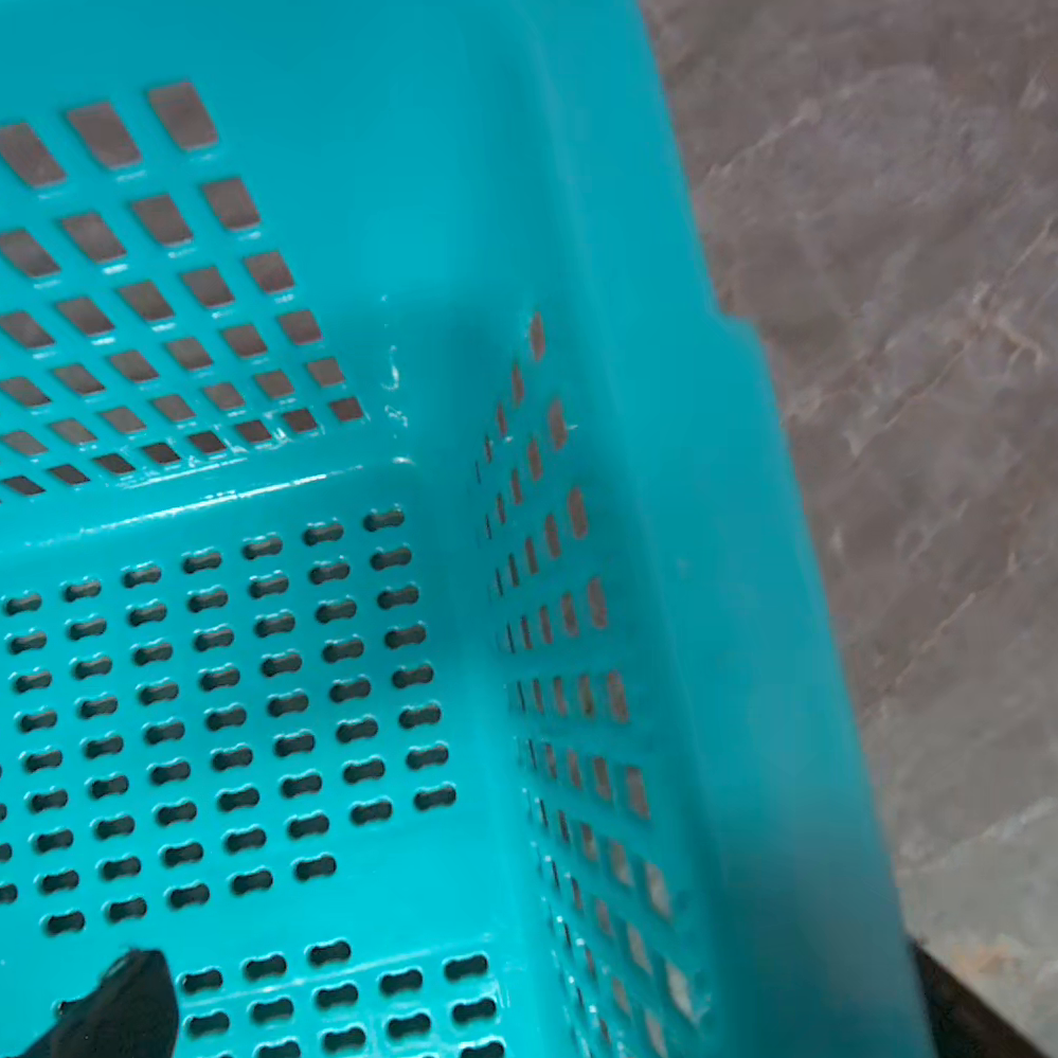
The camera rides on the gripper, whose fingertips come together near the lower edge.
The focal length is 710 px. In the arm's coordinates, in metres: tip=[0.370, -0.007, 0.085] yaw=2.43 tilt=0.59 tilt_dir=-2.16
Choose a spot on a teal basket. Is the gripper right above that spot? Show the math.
Teal basket: at (160, 535)
Going straight down, the gripper lands at: (538, 883)
Offset right in the picture ≈ -0.093 m
Offset up in the picture ≈ 0.073 m
Picture right, in the arm's axes = (cos(yaw), sin(yaw)) = (cos(2.43), sin(2.43)) = (-0.757, 0.653)
Picture up, in the arm's axes = (-sin(yaw), cos(yaw)) = (-0.653, -0.757)
Move = offset right × picture right + offset up × picture up = -0.093 × (-0.757, 0.653) + 0.073 × (-0.653, -0.757) = (0.023, -0.116) m
Target = tip + move = (0.370, -0.007) + (0.023, -0.116) = (0.393, -0.123) m
Distance to move = √(0.023² + (-0.116)²) = 0.118 m
Lined up (within 0.02 m)? 0.118 ≥ 0.02, so no
